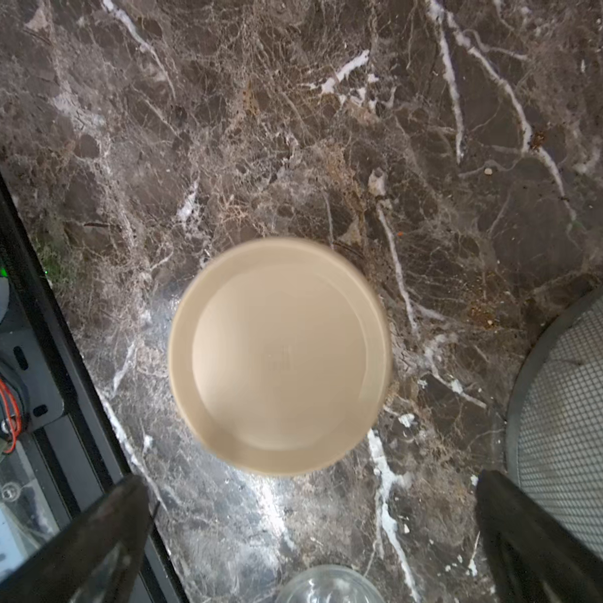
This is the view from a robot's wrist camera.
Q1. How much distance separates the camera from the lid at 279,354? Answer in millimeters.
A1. 118 mm

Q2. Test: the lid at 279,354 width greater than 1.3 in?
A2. yes

